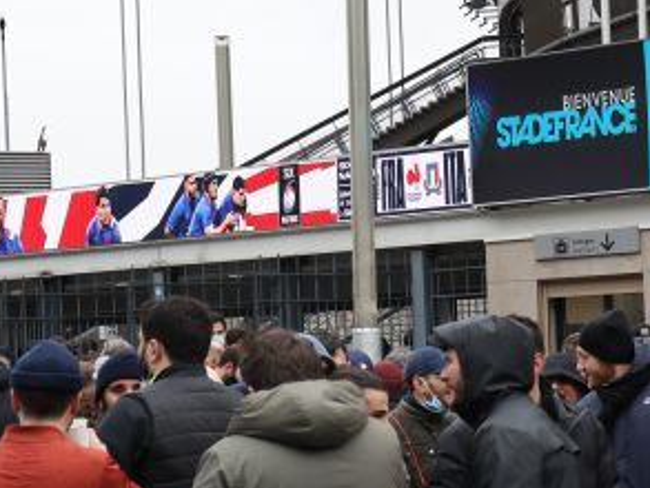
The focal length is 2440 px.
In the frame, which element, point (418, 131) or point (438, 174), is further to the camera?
point (418, 131)

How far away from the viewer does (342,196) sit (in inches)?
1067

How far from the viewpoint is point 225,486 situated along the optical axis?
22.1ft

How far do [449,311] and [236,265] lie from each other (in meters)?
3.45

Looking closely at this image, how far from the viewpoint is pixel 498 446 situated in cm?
732

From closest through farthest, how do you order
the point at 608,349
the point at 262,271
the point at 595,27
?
the point at 608,349, the point at 262,271, the point at 595,27

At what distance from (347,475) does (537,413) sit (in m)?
0.81

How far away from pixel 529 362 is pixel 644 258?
16.0 m

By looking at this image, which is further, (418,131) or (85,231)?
(418,131)

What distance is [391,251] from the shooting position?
27.0 metres

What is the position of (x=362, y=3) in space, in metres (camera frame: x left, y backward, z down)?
(-0.33, -21.22, -2.08)

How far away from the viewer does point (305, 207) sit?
90.7 ft

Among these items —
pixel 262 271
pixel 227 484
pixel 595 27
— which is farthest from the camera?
pixel 595 27

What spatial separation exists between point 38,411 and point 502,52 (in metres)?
41.4

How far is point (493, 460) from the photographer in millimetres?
7318

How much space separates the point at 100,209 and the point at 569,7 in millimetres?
14962

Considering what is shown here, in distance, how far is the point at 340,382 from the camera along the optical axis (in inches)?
276

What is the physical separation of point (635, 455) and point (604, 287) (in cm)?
1403

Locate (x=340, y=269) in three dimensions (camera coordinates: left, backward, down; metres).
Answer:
(-0.17, -27.47, 0.29)

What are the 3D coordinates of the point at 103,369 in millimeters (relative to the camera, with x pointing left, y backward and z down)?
(867, -9528, 490)

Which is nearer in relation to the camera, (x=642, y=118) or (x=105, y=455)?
(x=105, y=455)

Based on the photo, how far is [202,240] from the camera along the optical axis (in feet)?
96.1

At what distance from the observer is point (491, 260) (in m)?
25.1
